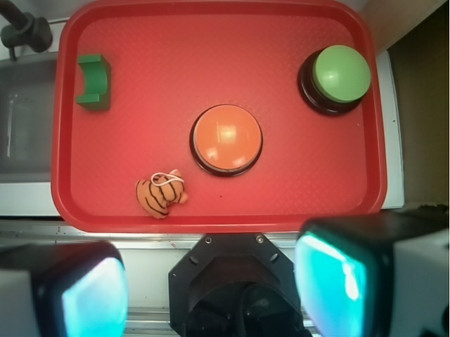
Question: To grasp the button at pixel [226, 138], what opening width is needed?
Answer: 0.080 metres

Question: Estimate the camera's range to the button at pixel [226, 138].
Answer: 0.258 metres

